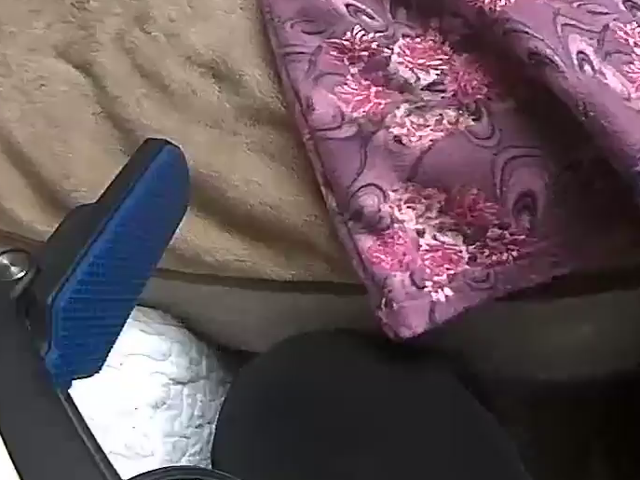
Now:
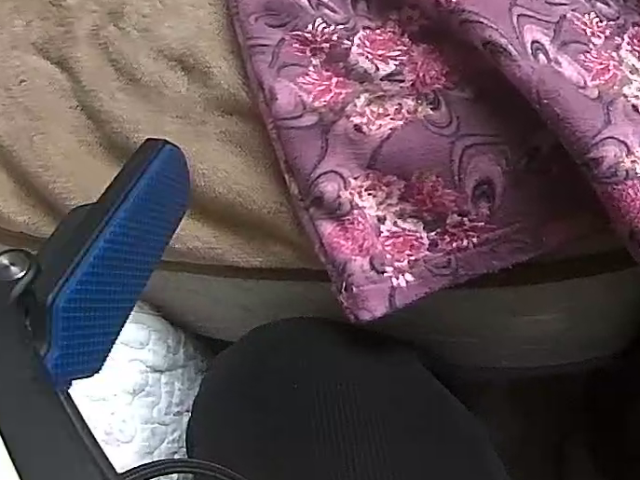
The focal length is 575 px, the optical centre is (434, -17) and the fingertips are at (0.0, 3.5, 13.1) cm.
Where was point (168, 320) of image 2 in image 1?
[191, 331]
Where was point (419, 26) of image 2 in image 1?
[461, 35]
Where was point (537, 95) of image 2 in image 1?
[583, 108]
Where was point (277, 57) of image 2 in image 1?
[313, 65]
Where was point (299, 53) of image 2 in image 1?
[337, 61]
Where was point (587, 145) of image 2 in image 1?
[633, 159]
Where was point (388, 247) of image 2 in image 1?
[427, 261]
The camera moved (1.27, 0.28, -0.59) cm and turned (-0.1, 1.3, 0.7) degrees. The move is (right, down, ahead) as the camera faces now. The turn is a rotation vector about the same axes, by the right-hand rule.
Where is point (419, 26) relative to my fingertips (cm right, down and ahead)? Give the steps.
Match in image 1: (461, 35)
Lens distortion: small
With the camera's turn undone = (461, 35) rotated by (0.1, -1.3, -0.7) degrees = (449, 34)
Parallax in x = 449 - 419 = 30 px
Pixels from centre = 449 - 434 = 15 px
Depth = (focal length · move right - pixels from centre · move ahead) / parallax = (575 · 1.27 - 15 · (-0.59)) / 30 = (730.25 - (-8.85)) / 30 = 739.1 / 30 = 24.6 cm
Right of the camera = (x - centre x) · depth / focal length = (419 - 434) · 24.6 / 575 = -0.6 cm
Down from the camera = (y - centre y) · depth / focal length = (26 - (-17)) · 24.6 / 575 = 1.8 cm
From the fingertips = (right, down, depth) - fingertips = (-0.6, 1.8, 24.6) - (0.0, 3.5, 13.1) = (-0.6, -1.7, 11.5) cm
Between the fingers? no
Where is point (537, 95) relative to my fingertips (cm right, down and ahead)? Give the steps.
Match in image 1: (583, 108)
Lens distortion: too large to triangulate
Estimated depth ≈ 22.1 cm
Right of the camera ≈ 4.1 cm
Down from the camera ≈ 4.4 cm
From the fingertips = (right, down, depth) - fingertips = (4.1, 4.4, 22.1) - (0.0, 3.5, 13.1) = (4.1, 0.9, 9.0) cm
Between the fingers? no
